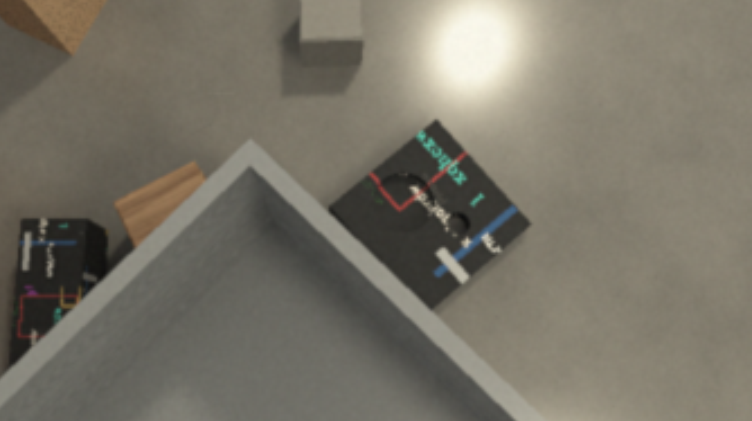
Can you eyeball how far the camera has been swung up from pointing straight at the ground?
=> 13°
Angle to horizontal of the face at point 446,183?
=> 0°
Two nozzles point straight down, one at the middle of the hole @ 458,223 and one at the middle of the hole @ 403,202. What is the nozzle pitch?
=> 1.2 inches
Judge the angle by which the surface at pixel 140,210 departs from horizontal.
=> 0°
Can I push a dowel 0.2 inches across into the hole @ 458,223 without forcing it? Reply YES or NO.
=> YES
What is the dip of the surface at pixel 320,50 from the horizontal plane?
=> 89°
